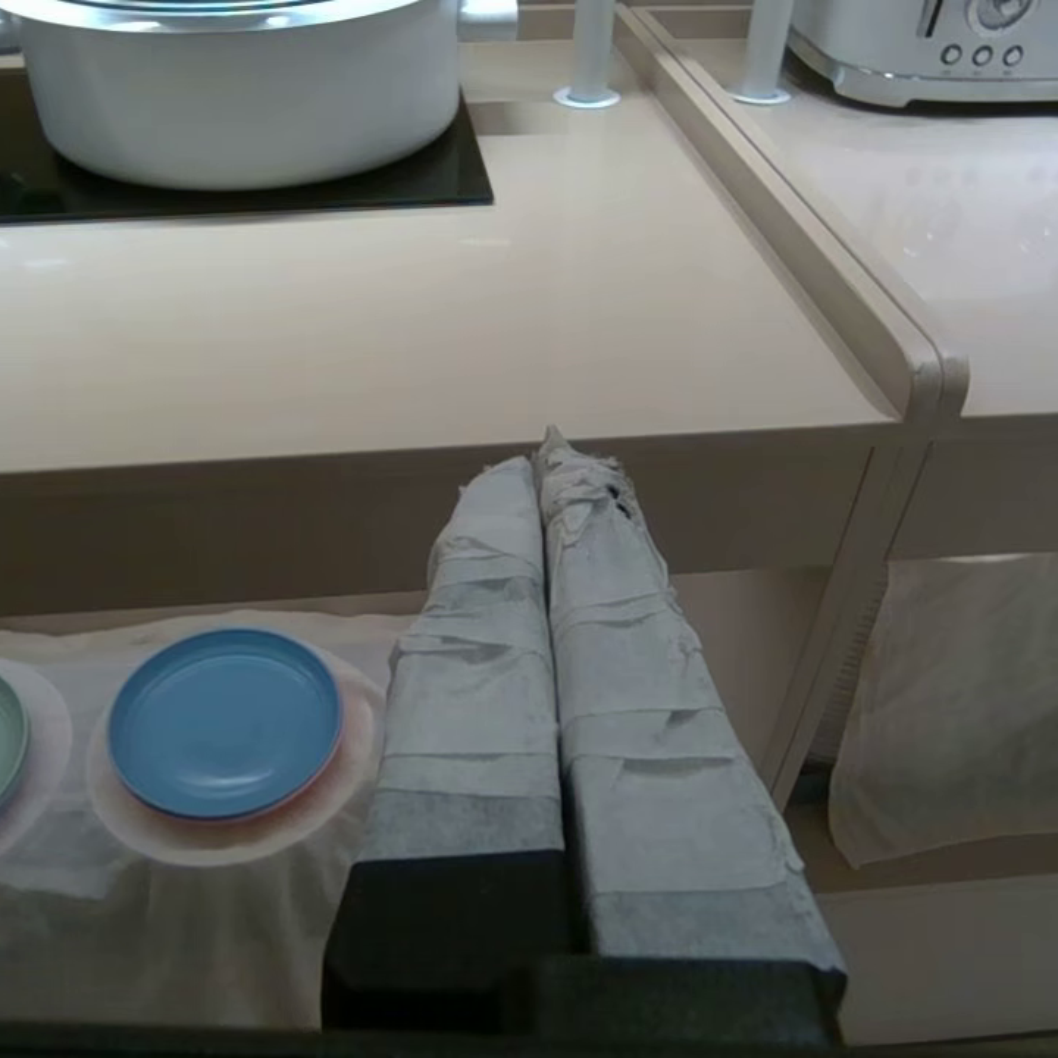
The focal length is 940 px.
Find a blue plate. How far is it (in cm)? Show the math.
Position in the image: (225, 710)
Opposite edges: (109, 724), (340, 724)
Apparent size = 340 − 109 = 231 px
True size ≈ 19.2 cm
Depth = focal length × true size ÷ apparent size = 940 × 19.2 ÷ 231 = 78.1 cm
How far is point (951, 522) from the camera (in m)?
0.490
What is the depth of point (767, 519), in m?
0.474
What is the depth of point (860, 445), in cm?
44.6
